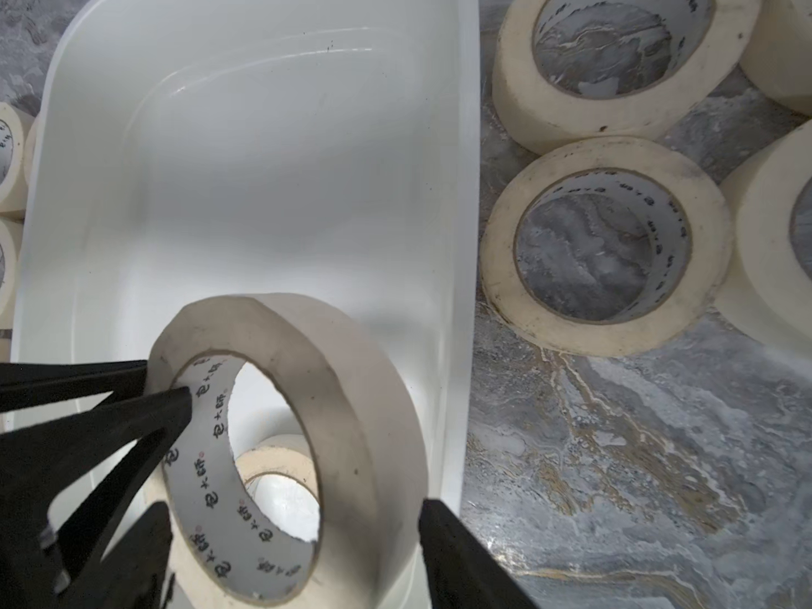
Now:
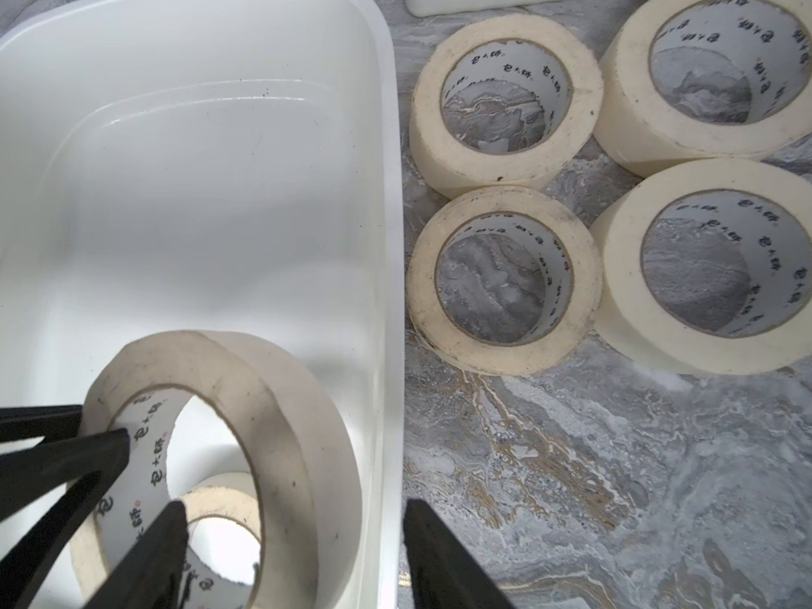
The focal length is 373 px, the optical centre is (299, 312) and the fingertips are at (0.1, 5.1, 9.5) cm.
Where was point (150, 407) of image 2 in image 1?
[210, 367]
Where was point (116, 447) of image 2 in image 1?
[178, 407]
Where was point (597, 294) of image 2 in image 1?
[723, 265]
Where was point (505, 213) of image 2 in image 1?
[607, 170]
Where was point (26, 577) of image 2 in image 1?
[102, 522]
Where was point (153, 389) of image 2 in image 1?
[211, 354]
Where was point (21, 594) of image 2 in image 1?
[99, 538]
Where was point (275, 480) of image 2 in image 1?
[328, 460]
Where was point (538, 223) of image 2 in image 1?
[649, 181]
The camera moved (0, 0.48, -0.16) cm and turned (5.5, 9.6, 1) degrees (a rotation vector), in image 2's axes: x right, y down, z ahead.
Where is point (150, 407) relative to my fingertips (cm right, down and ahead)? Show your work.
Same point in image 1: (210, 367)
Lens distortion: small, but non-square pixels can throw off triangulation
Estimated depth: about 15.6 cm
Right of the camera: about -6.2 cm
Down from the camera: about 3.7 cm
From the fingertips = (right, down, depth) - fingertips = (-6.2, 3.7, 15.6) - (0.1, 5.1, 9.5) = (-6.3, -1.4, 6.1) cm
Between the fingers? no
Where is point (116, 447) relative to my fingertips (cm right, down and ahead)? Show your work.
Same point in image 1: (178, 407)
Lens distortion: small, but non-square pixels can throw off triangulation
Estimated depth: about 14.2 cm
Right of the camera: about -7.0 cm
Down from the camera: about 4.8 cm
From the fingertips = (right, down, depth) - fingertips = (-7.0, 4.8, 14.2) - (0.1, 5.1, 9.5) = (-7.1, -0.3, 4.7) cm
Between the fingers? no
